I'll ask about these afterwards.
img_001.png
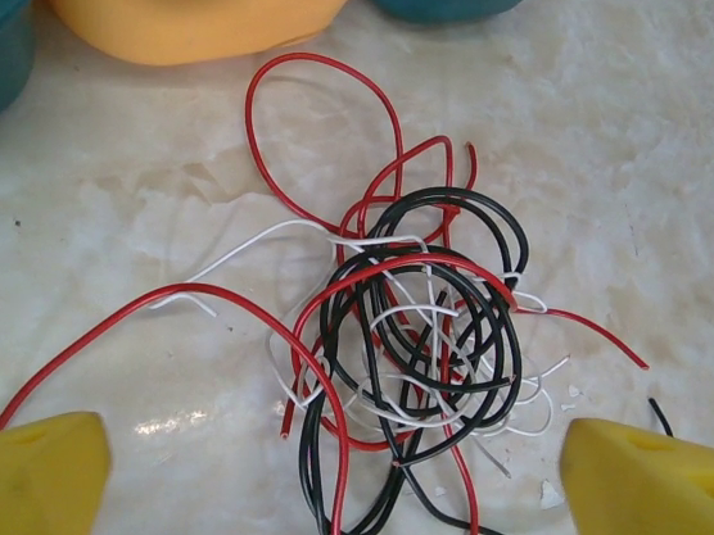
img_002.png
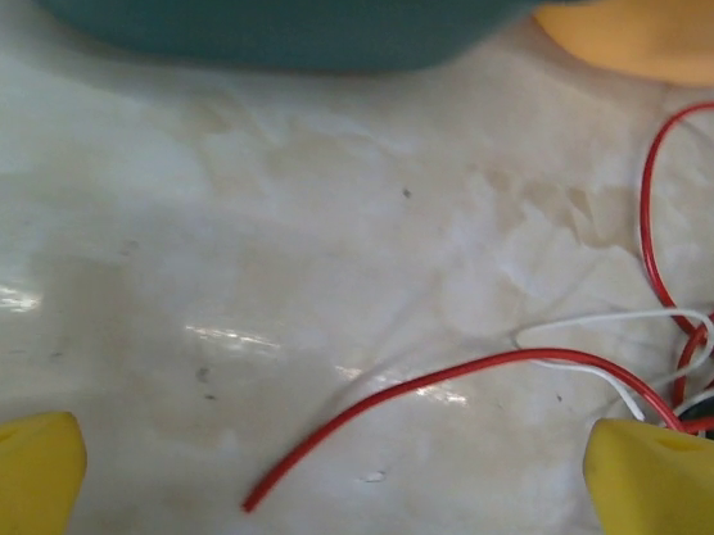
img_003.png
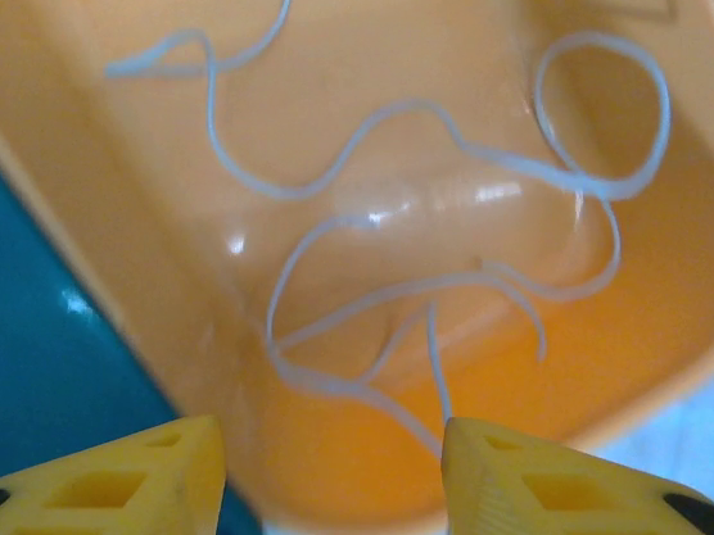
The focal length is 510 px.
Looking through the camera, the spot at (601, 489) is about 7.0 centimetres away.
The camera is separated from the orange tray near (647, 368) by 14.3 centimetres.
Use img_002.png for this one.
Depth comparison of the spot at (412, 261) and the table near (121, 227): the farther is the spot at (412, 261).
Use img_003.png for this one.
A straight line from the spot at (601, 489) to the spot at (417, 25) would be 15.1 centimetres long.
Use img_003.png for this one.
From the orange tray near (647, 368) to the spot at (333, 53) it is 13.6 centimetres.
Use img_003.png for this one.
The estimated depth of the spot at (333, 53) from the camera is 16.8 centimetres.
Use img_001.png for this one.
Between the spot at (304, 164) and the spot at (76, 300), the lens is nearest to the spot at (76, 300).
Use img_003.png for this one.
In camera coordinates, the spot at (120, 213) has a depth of 13.8 centimetres.
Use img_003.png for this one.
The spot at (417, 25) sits 17.0 centimetres from the camera.
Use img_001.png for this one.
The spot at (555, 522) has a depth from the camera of 24.8 centimetres.
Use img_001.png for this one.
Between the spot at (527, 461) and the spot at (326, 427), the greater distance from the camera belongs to the spot at (527, 461).
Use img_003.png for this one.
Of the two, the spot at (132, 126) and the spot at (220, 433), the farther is the spot at (132, 126).
